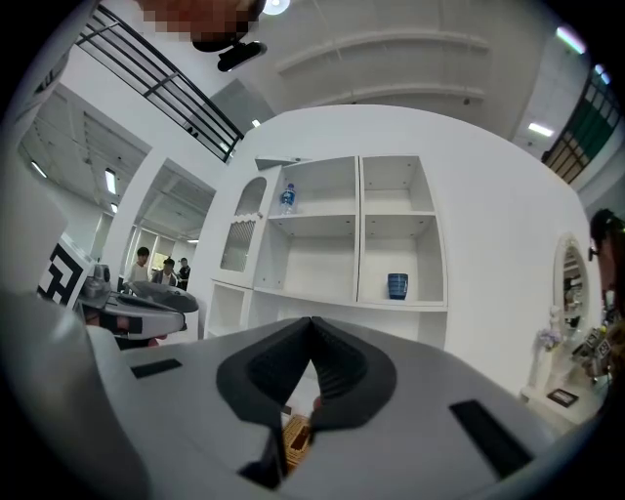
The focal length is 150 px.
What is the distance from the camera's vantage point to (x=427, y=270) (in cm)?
49.0

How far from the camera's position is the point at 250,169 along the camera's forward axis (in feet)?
4.796

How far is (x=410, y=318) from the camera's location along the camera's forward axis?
1.834 feet

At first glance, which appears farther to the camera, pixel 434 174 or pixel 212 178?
pixel 212 178

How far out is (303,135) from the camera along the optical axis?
1.267 m

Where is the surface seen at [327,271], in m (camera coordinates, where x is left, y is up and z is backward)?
(-0.074, -0.124, -0.740)

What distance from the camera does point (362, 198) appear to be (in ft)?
1.750

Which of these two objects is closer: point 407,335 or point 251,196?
point 407,335

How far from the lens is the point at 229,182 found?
160.6 cm

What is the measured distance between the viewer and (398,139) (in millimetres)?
824

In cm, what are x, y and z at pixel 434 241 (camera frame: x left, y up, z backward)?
(-43.2, 2.1, -44.0)

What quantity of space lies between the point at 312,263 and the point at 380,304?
0.435 meters

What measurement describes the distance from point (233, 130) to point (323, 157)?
8.681 feet

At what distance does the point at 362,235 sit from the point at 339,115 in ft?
4.811

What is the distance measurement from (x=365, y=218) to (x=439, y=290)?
360 mm

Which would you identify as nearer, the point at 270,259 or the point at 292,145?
the point at 270,259

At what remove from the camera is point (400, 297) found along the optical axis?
0.474m
